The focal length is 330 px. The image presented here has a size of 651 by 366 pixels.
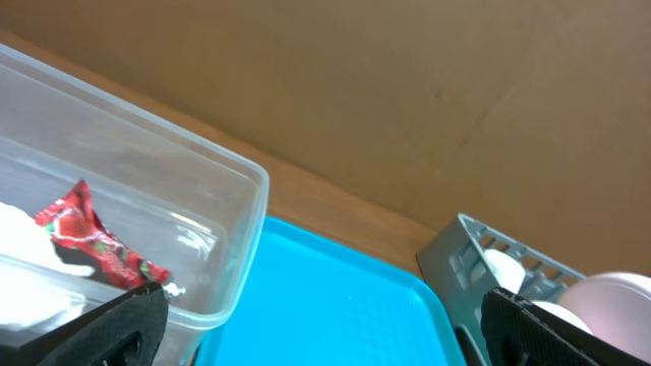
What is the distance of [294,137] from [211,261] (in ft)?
1.006

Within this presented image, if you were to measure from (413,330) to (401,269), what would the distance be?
0.090 meters

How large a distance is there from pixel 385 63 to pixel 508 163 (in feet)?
1.034

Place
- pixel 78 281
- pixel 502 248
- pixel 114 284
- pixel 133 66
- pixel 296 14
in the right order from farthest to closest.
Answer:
pixel 502 248 → pixel 133 66 → pixel 296 14 → pixel 114 284 → pixel 78 281

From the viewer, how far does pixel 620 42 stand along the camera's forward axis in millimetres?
524

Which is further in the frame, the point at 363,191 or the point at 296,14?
the point at 363,191

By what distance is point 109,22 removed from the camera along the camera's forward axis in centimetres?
49.5

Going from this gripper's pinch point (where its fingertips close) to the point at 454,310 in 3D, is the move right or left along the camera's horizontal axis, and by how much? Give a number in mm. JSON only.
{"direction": "right", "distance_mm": 175}

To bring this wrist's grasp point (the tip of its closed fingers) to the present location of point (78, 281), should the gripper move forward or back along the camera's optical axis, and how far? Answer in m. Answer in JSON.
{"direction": "forward", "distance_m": 0.064}

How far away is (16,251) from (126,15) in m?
0.416

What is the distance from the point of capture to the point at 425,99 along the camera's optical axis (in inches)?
22.10

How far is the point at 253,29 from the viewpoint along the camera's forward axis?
1.646 feet

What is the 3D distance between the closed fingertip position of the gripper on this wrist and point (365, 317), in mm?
320

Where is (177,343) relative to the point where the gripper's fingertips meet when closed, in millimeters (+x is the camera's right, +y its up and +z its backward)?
(-82, -54, -86)

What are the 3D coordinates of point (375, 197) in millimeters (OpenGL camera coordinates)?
(97, -27, -662)

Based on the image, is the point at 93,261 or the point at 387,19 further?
the point at 387,19

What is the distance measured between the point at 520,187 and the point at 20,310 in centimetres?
74.1

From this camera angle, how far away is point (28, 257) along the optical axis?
0.219 m

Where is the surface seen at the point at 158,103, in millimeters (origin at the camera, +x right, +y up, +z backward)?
(-277, 133, -537)

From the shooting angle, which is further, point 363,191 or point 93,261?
point 363,191

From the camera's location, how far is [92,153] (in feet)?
1.069

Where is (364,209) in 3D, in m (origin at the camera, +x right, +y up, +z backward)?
(0.069, -0.048, -0.617)

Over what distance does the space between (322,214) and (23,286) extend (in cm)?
37.4

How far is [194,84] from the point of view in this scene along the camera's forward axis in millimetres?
541

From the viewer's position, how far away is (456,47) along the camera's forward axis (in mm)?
519

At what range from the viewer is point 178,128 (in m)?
0.305

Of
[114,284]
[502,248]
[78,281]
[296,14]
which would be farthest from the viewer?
[502,248]
